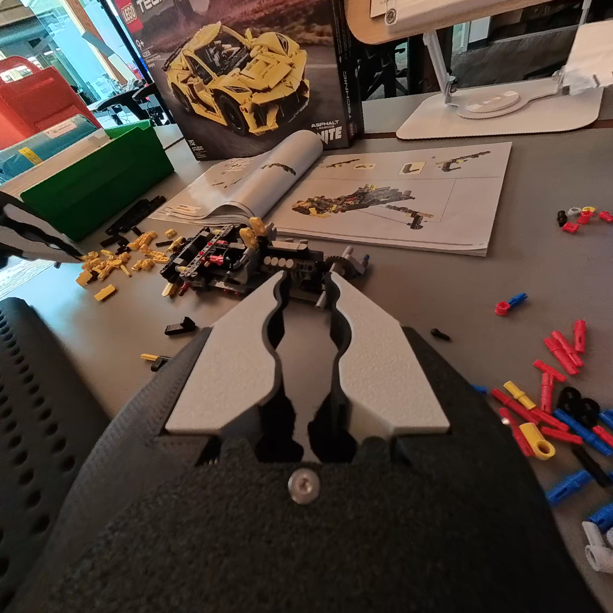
Question: How long would a straight line from the open instruction booklet at (x=387, y=203) to the partly built chassis at (x=252, y=263) be, in m? Digits only.
Answer: 0.170

Question: From this vantage point, how far off is the surface at (x=217, y=401), in m? Digits only.
Answer: 0.070

Question: From this vantage point, how far off is the surface at (x=282, y=86), in m? Digits only.
Answer: 0.402

Question: Between the surface at (x=181, y=65) and the surface at (x=144, y=462), how far is it, in m? Digits only.
Answer: 0.625

Question: In this image, which is closer: the partly built chassis at (x=252, y=263) or the open instruction booklet at (x=387, y=203)?
Answer: partly built chassis

Question: What's the distance to the surface at (x=144, y=462) from the camera position, in m? Digits only.
Answer: 0.058

Question: ok so the surface at (x=181, y=65) and the surface at (x=346, y=405), which one is further away from the camera in this shot
Answer: surface at (x=181, y=65)

